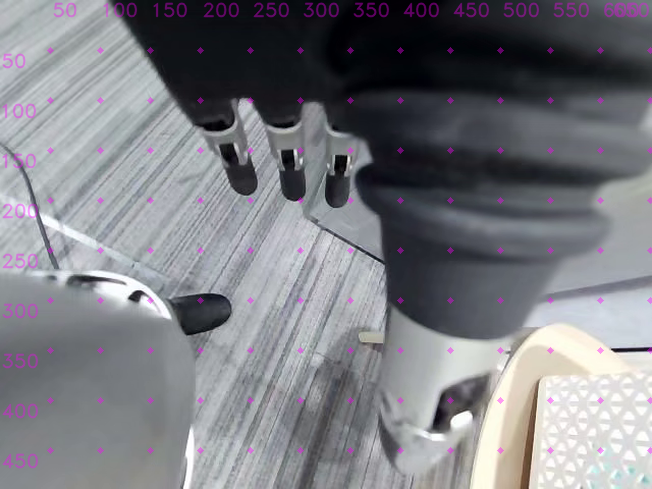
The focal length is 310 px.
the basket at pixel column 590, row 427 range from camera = 0.235 m
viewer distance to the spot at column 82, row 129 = 0.587 m
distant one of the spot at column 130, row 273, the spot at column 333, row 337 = The spot at column 333, row 337
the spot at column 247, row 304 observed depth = 0.612 m
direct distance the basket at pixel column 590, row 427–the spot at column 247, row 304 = 0.529 m
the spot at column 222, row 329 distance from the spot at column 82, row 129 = 0.464 m
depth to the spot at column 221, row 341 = 0.575 m
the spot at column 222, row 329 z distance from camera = 0.582 m
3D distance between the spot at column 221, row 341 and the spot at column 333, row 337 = 0.227 m
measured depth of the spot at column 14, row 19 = 0.595 m
